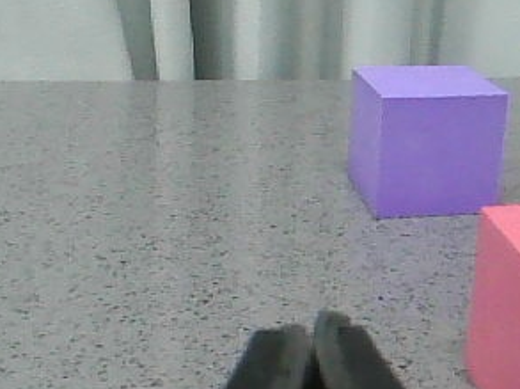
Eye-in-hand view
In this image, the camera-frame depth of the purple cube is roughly 398 millimetres.
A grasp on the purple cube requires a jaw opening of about 77 millimetres.
